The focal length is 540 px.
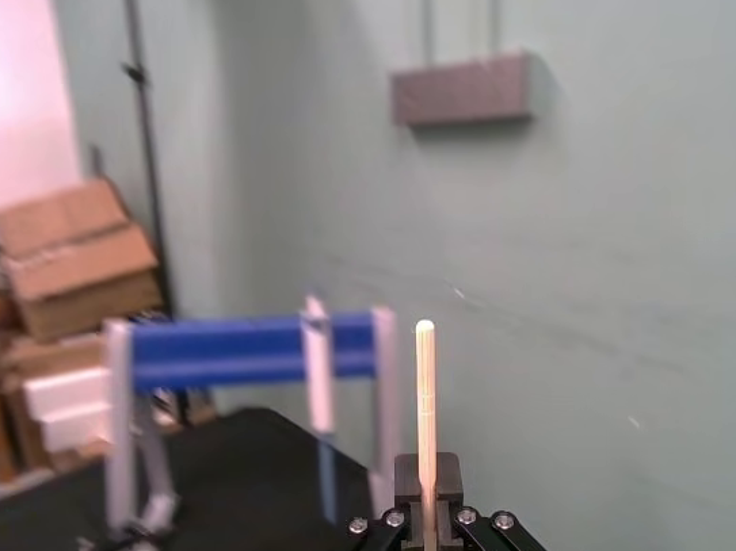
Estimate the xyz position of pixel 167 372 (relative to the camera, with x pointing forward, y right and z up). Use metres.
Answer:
(0.562, -0.207, -0.101)

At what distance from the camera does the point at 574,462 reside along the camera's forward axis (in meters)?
0.82

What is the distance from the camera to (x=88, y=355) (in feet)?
5.59

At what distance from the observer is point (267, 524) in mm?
658

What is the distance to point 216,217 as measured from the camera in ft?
5.12

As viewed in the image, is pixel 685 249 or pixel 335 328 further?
pixel 685 249

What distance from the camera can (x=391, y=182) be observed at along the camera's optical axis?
1006 millimetres

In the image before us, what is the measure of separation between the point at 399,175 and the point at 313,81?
0.31 m

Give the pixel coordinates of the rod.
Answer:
(424, 389)

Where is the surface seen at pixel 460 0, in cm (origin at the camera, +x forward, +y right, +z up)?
(82.3, 14.4, 42.9)

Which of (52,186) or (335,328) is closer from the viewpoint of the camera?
(335,328)

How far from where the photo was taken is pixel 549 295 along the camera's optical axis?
796 millimetres

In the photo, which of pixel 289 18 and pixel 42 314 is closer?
pixel 289 18

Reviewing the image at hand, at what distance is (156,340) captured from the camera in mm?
561

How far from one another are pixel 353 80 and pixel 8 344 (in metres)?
1.66

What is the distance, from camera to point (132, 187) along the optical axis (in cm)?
205.8

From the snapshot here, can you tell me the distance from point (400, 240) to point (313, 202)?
10.73 inches

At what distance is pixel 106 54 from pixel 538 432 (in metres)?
2.00
